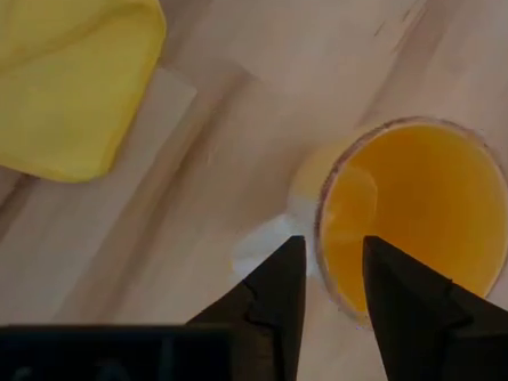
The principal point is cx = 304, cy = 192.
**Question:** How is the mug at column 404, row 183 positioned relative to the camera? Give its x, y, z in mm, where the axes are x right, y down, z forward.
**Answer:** (53, -5, 197)

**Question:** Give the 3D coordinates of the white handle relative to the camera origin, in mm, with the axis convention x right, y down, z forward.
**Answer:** (-21, 27, 229)

